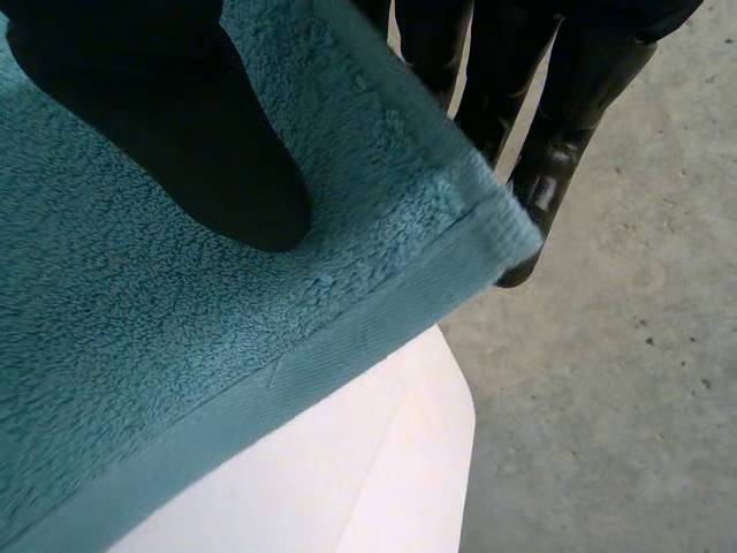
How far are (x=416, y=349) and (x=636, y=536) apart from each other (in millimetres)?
401

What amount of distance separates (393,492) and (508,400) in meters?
0.291

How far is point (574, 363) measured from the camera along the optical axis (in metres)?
0.531

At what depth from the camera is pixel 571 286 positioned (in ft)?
1.662

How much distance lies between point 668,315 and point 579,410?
15.1 centimetres

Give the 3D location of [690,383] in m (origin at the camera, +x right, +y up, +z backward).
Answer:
(0.362, -0.123, -0.499)

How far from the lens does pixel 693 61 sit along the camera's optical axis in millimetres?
417

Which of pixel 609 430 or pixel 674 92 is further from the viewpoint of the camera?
pixel 609 430

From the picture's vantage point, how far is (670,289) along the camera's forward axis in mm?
478

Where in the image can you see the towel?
(232,334)

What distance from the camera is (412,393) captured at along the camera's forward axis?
1.381ft

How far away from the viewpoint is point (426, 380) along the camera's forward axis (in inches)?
18.13

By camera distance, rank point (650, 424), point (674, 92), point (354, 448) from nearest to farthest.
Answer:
1. point (354, 448)
2. point (674, 92)
3. point (650, 424)

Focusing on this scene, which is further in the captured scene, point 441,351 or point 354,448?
point 441,351

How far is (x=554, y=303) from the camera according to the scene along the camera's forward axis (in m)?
0.518

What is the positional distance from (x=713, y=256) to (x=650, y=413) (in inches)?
7.57

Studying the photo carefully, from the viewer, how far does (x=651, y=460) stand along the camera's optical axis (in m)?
0.537

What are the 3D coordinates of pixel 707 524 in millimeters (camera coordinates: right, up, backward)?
(411, -302, -540)
